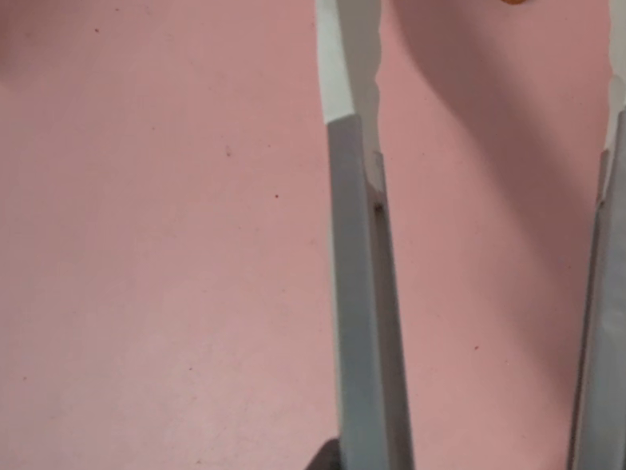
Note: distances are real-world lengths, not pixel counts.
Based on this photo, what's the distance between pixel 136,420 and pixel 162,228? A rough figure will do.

The distance from pixel 136,420 to pixel 162,228 is 5 centimeters.

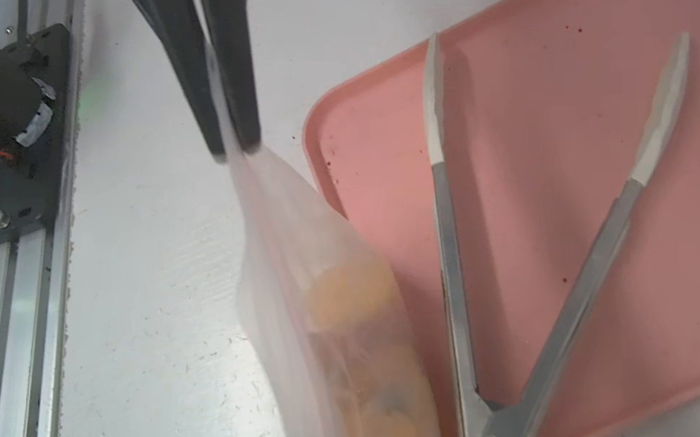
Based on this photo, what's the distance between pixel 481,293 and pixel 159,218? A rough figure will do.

The distance from pixel 481,293 to pixel 159,218 is 20 centimeters.

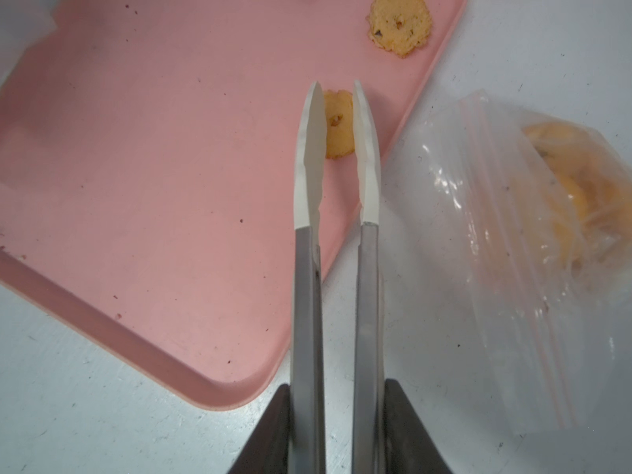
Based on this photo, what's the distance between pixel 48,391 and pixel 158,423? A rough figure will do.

The distance from pixel 48,391 to pixel 158,423 is 7 centimeters.

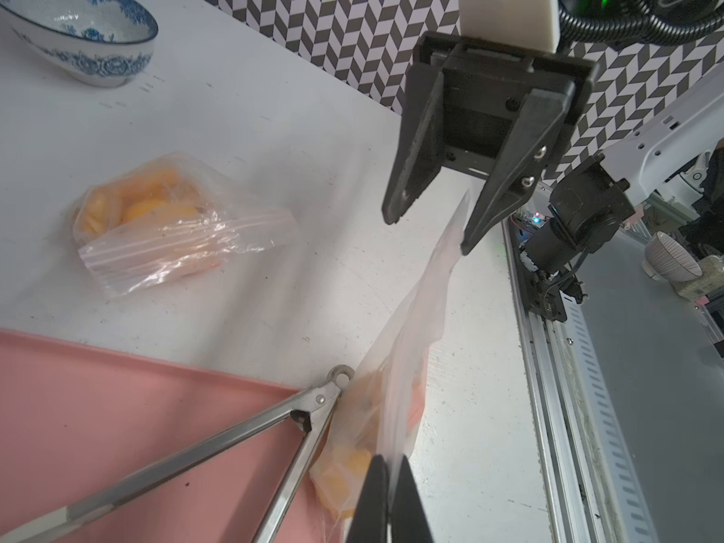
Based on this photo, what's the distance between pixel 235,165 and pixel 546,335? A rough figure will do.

The distance from pixel 235,165 to pixel 546,335 is 42 centimeters.

